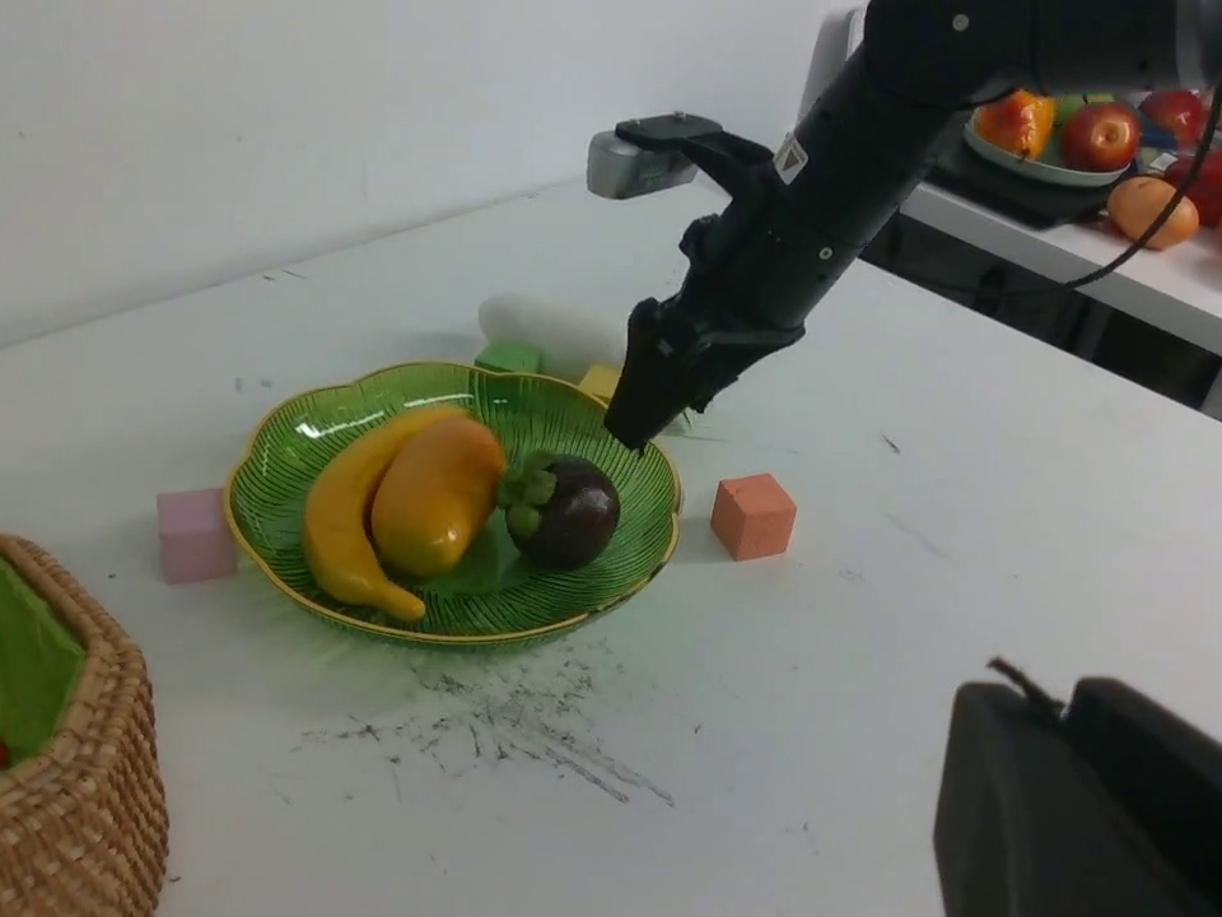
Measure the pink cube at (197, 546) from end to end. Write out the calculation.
Physical size ~ 4.6 cm
Endpoints: (192, 492), (201, 579)
Size in the image = sqrt((201 - 192)**2 + (579 - 492)**2) = 87 px
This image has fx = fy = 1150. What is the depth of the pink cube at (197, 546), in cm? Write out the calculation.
Depth = focal length * physical size / size in the image = 1150 * 4.6 / 87 = 60.8 cm
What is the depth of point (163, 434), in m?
0.706
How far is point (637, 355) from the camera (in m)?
0.577
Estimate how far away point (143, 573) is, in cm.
60.7
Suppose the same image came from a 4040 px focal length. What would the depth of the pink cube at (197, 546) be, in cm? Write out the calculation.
Depth = focal length * physical size / size in the image = 4040 * 4.6 / 87 = 213.6 cm
